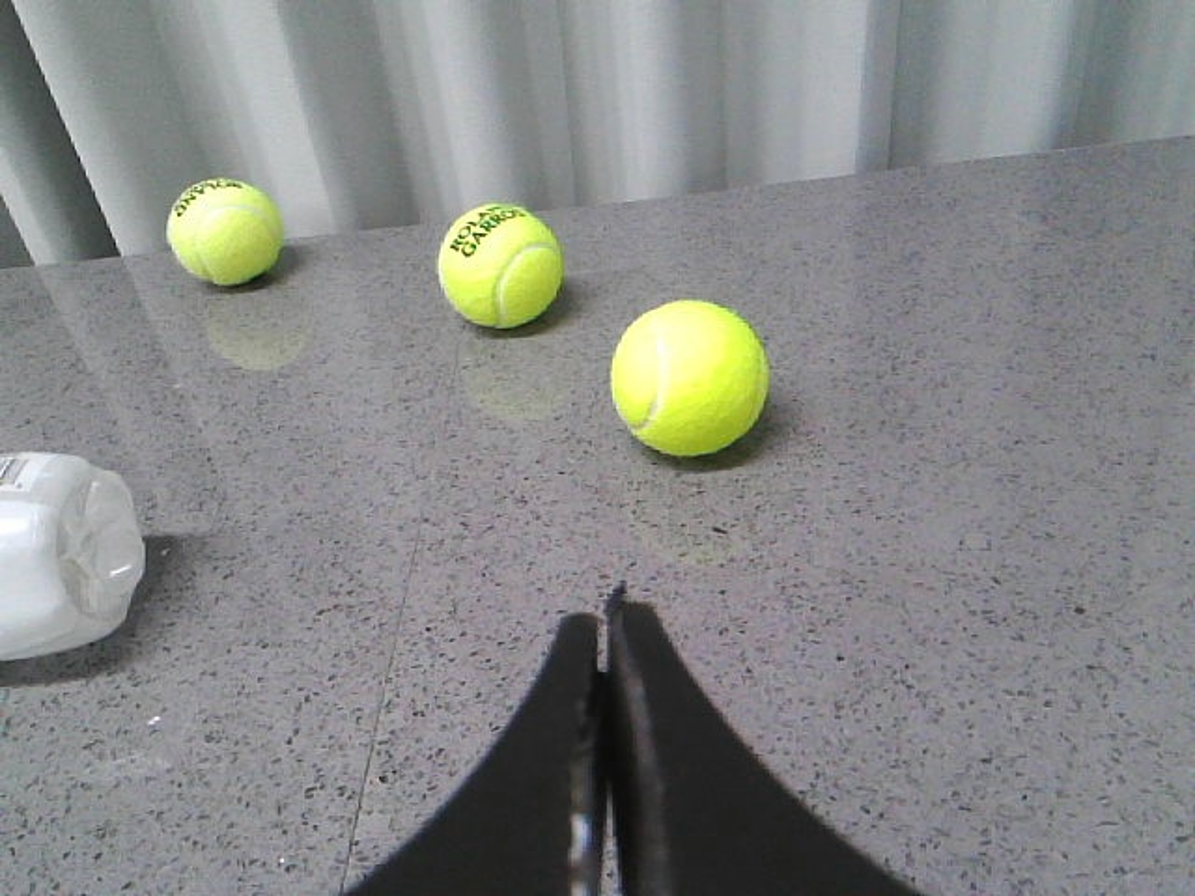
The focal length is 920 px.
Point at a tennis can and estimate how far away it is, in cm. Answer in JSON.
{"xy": [56, 557], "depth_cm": 32.0}
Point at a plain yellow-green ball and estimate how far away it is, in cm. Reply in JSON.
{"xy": [689, 379], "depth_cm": 36.7}
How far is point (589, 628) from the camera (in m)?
0.107
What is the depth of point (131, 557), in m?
0.362
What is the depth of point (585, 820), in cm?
7.3
